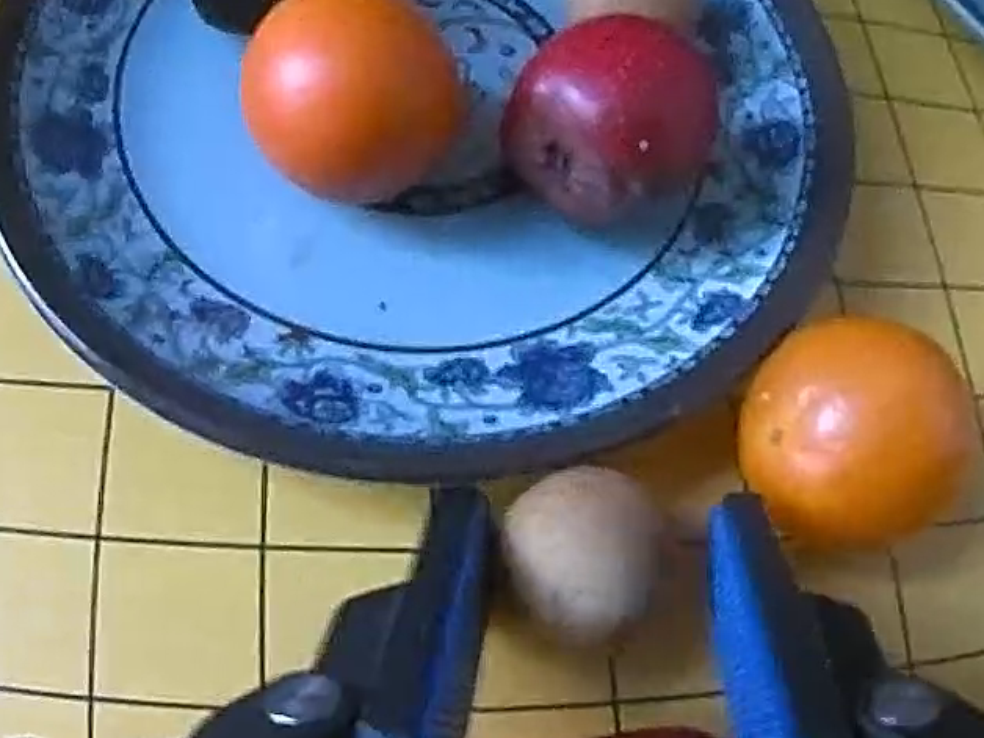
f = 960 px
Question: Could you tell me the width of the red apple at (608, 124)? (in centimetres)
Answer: 2.9 centimetres

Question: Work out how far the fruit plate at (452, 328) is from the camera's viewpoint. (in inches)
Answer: 5.4 inches

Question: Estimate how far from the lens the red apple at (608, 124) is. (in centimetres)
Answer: 13.1 centimetres

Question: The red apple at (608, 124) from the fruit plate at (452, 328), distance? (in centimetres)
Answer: 3.7 centimetres

